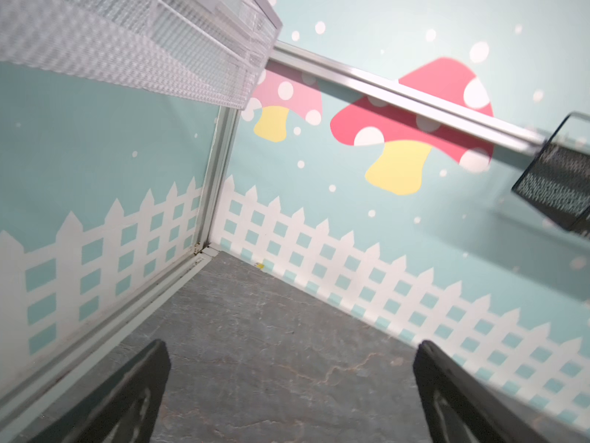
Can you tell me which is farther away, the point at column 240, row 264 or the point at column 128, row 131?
point at column 240, row 264
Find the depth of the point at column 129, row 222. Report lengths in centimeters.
38.1
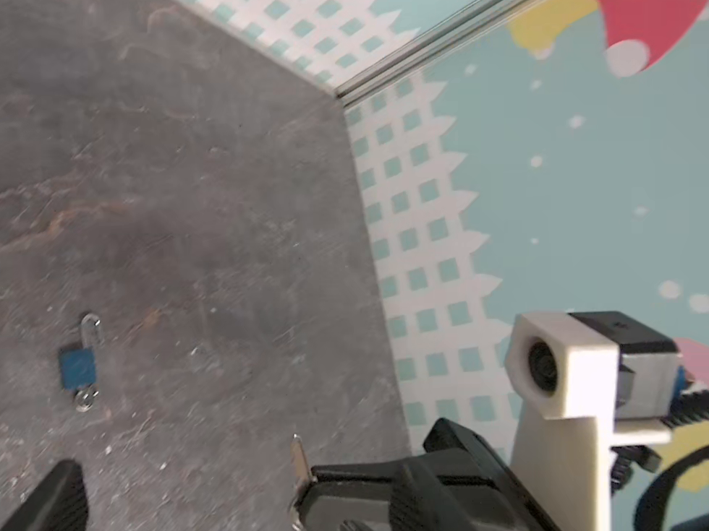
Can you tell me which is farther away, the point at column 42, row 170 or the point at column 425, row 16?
point at column 425, row 16
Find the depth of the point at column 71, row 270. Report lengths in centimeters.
35.2
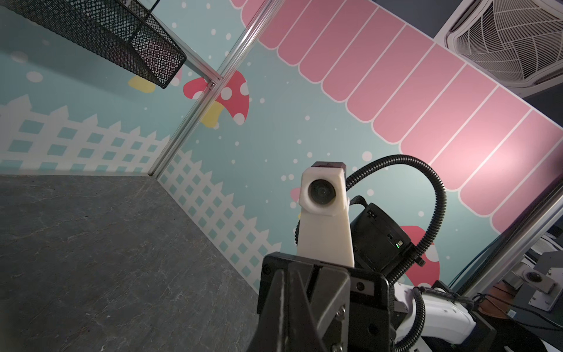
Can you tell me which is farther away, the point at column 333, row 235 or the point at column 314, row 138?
point at column 314, row 138
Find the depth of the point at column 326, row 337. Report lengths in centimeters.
12.3
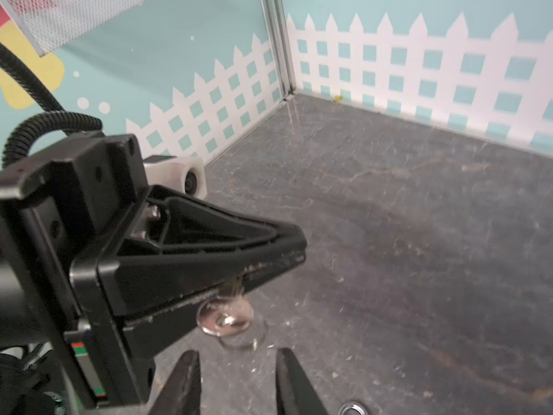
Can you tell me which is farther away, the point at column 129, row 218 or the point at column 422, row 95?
point at column 422, row 95
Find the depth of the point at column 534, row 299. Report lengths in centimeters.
35.2
